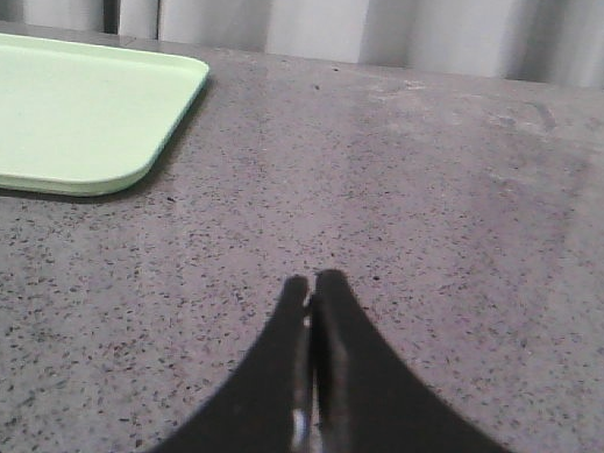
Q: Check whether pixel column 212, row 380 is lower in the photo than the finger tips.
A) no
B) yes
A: B
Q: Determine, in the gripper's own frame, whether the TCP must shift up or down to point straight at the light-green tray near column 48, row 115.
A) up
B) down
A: B
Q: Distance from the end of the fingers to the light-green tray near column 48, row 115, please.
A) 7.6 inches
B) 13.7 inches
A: B
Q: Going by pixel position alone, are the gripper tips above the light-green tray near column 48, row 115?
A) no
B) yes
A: A
